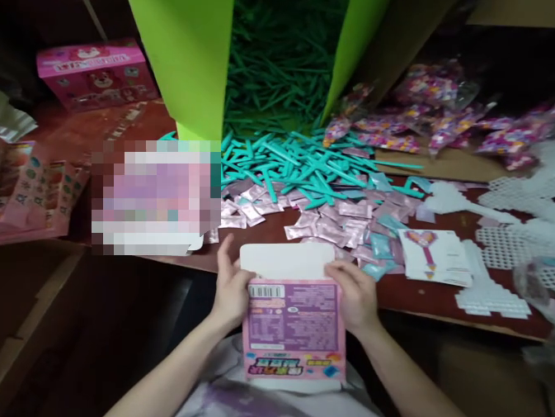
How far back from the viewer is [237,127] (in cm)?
67.4

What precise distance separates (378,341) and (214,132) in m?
0.594

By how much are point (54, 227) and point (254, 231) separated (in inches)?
14.47

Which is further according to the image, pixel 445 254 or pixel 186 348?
pixel 445 254

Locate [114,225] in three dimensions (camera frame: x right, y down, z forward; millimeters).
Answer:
(-391, 55, 576)

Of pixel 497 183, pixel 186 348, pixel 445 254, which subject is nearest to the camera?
pixel 186 348

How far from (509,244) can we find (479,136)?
423 mm

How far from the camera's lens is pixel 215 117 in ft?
1.836

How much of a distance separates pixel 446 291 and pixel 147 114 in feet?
3.048

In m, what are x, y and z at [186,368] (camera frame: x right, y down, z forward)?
(-0.106, 0.244, 0.299)

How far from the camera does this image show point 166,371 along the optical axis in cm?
29.7

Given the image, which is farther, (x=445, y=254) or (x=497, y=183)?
(x=497, y=183)

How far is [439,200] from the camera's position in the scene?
0.663m

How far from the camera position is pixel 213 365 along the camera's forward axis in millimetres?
408

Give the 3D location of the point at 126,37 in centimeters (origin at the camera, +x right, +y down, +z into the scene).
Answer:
(-48.5, -72.7, 75.3)

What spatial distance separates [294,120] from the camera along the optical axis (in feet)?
2.491

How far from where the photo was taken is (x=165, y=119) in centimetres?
73.8

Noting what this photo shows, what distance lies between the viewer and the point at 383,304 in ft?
1.600

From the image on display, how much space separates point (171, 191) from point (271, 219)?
0.975 ft

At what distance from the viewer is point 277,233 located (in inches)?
20.53

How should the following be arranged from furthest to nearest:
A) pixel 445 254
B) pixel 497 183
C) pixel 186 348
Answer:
pixel 497 183 > pixel 445 254 > pixel 186 348

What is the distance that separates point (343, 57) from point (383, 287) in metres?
0.582
